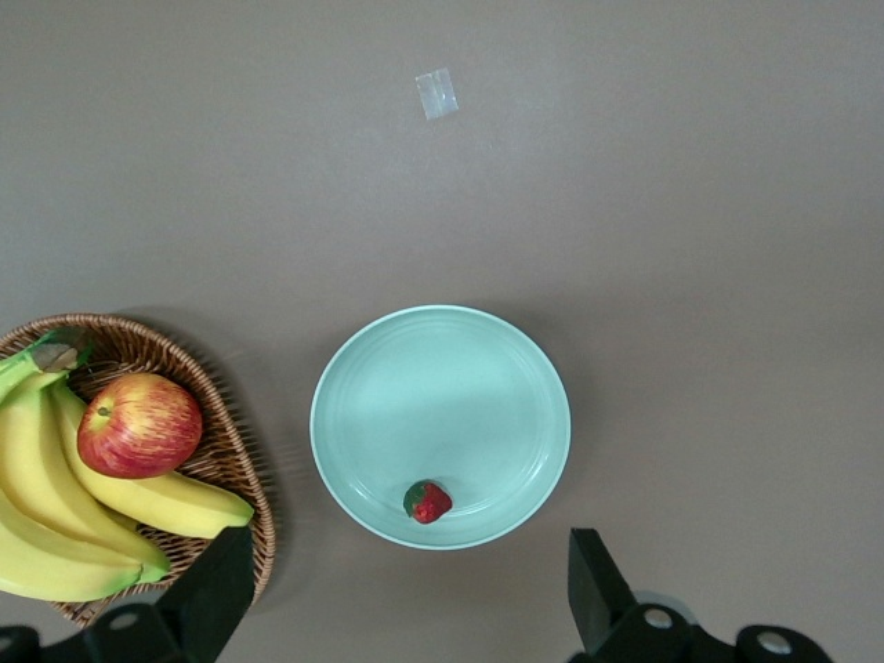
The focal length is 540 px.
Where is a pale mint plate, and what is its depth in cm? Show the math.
Location: (439, 394)
Opposite edges: (311, 427), (569, 427)
Apparent span = 569 − 311 = 258 px
True span ≈ 19.6 cm
Distance = focal length × true span ÷ apparent span = 540 × 19.6 ÷ 258 = 41.0 cm
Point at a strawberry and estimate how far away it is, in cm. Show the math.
Location: (424, 503)
Opposite edges: (410, 487), (439, 516)
Apparent span = √((439 − 410)² + (516 − 487)²) = 41 px
True span ≈ 3.2 cm
Distance = focal length × true span ÷ apparent span = 540 × 3.2 ÷ 41 = 42.1 cm
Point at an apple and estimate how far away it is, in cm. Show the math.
Location: (140, 431)
Opposite edges: (140, 373), (140, 477)
Apparent span = 477 − 373 = 104 px
True span ≈ 7.1 cm
Distance = focal length × true span ÷ apparent span = 540 × 7.1 ÷ 104 = 36.9 cm
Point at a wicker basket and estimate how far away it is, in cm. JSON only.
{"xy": [130, 346], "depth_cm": 39.6}
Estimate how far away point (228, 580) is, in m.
0.133
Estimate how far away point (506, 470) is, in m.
0.433
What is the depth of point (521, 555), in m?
0.457
